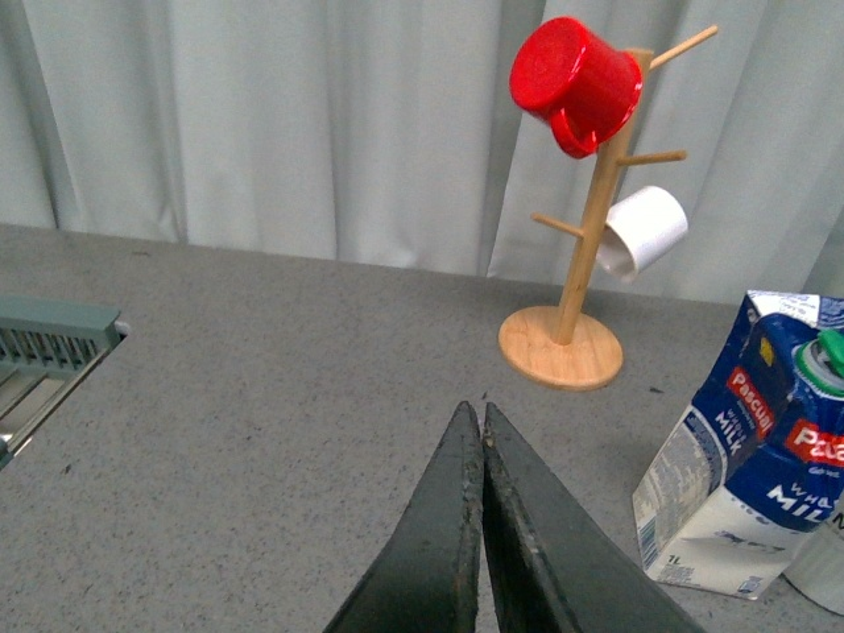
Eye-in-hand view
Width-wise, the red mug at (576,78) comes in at 0.09 m.
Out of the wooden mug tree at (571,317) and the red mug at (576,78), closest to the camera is the red mug.
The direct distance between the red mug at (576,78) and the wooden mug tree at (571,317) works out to 0.25 m.
